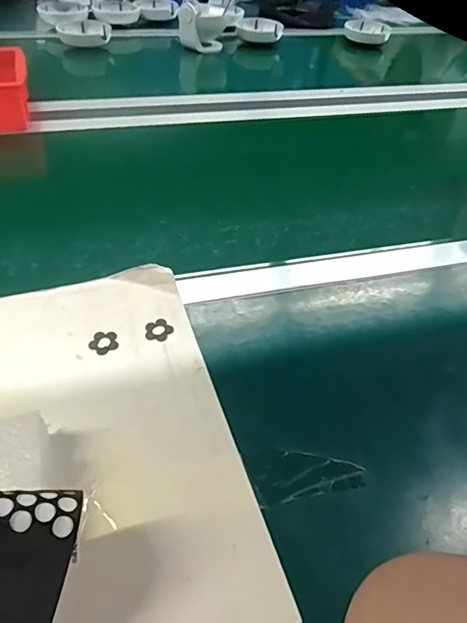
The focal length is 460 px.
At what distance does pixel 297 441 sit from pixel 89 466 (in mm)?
163

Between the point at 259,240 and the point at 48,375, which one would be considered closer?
the point at 48,375

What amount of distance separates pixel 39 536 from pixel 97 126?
0.686 metres

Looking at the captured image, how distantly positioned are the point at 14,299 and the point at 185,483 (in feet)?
0.852

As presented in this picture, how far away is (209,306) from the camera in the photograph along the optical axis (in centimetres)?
47.8

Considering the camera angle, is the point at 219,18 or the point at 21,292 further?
the point at 219,18

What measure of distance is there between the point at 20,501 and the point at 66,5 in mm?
1285

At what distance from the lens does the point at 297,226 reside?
595 mm

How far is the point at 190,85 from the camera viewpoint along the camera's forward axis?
3.655 feet

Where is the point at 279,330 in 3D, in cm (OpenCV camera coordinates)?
(4.6, 2.0, 46.9)

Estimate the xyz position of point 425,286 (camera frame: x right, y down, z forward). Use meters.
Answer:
(0.216, -0.028, 0.521)

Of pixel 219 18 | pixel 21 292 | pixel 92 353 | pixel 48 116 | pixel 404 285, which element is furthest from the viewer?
pixel 219 18

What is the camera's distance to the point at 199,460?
1.160 ft

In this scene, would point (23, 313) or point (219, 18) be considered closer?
point (23, 313)

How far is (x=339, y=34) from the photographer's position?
1237mm

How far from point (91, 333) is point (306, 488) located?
23.8cm

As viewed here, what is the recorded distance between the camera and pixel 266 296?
501mm

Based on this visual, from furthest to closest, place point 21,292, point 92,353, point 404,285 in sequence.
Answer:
point 404,285 > point 21,292 > point 92,353

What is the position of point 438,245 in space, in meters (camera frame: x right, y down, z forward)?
(0.254, -0.082, 0.576)

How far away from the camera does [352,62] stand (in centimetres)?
122.1

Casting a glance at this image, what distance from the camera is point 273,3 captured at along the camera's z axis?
4.436 ft

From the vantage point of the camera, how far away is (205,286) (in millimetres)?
499

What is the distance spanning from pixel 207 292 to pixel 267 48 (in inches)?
37.43
